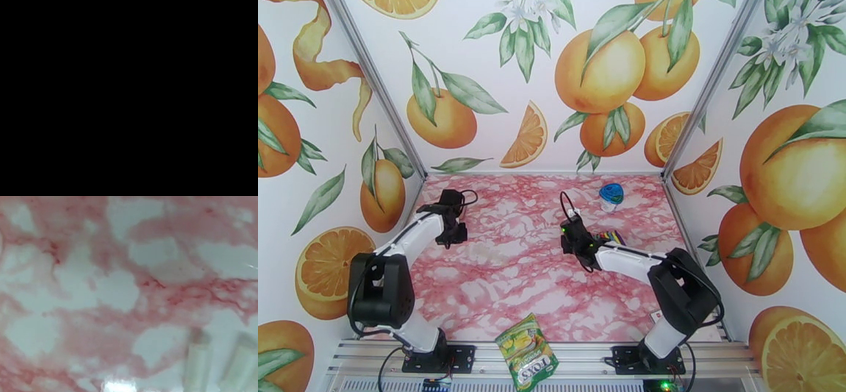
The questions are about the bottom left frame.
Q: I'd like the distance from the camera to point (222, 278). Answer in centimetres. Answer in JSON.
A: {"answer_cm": 15.0}
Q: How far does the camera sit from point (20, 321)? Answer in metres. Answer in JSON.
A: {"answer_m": 0.178}
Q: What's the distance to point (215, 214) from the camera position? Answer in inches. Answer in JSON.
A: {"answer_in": 5.7}
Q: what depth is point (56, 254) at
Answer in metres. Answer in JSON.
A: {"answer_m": 0.165}
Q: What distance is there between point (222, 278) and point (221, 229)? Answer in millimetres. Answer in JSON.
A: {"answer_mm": 30}
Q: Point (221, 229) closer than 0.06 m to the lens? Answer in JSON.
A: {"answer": false}
